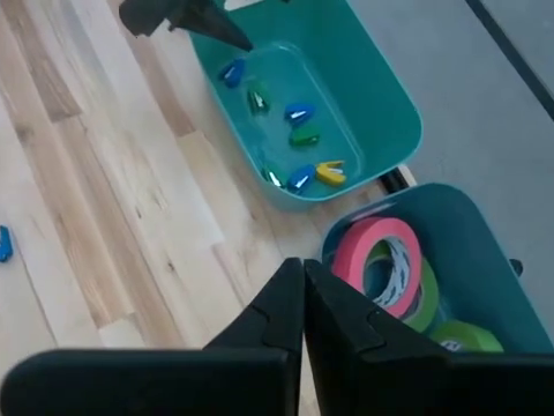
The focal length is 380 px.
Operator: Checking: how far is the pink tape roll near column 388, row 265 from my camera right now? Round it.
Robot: 46 cm
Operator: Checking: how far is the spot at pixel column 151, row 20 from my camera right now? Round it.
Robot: 32 cm
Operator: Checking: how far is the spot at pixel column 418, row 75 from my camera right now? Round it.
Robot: 164 cm
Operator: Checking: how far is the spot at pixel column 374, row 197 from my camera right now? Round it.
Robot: 51 cm
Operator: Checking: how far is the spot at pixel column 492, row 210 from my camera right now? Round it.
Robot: 151 cm
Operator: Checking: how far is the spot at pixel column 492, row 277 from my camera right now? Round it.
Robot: 41 cm
